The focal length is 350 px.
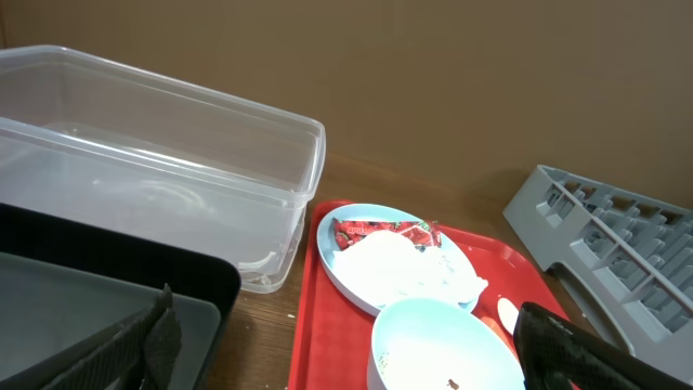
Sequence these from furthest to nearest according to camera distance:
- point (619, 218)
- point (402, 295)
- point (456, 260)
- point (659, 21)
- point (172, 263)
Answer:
1. point (619, 218)
2. point (659, 21)
3. point (456, 260)
4. point (402, 295)
5. point (172, 263)

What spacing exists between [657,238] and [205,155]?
76.6 centimetres

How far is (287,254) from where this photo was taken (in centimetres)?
35.2

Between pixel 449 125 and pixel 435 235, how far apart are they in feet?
0.75

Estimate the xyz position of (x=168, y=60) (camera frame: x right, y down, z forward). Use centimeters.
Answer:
(-28.2, -21.6, 55.1)

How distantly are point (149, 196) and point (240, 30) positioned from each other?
1.132ft

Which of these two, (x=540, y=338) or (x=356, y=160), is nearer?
(x=540, y=338)

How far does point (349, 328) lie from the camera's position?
308 millimetres

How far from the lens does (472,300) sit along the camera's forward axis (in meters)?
0.37

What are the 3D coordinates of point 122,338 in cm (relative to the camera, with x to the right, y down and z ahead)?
(-4.7, 3.0, 7.3)

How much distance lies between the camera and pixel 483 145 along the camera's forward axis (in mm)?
603

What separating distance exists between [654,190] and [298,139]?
0.66m

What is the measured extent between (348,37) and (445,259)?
1.148ft

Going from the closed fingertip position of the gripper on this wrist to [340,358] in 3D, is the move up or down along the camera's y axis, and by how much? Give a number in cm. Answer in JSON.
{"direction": "down", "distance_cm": 9.6}

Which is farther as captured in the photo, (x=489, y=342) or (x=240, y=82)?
(x=240, y=82)

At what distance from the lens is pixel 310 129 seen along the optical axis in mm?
417

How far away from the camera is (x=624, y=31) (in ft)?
1.66

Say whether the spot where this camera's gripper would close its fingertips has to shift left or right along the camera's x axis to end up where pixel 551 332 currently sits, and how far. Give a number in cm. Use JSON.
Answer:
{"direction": "right", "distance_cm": 4.7}

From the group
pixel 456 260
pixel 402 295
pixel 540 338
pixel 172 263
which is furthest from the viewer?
pixel 456 260

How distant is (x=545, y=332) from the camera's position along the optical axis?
8.1 centimetres

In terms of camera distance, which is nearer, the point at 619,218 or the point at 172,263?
the point at 172,263

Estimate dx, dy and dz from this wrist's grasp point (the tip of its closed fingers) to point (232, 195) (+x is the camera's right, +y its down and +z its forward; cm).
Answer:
(-8.8, -3.5, 17.8)

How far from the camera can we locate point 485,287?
1.369 feet

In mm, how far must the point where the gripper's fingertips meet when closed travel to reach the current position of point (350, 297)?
240

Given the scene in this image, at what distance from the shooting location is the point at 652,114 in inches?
22.19

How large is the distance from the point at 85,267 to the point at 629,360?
33.5 cm

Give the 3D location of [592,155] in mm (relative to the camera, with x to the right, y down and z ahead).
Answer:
(426, -71, 603)
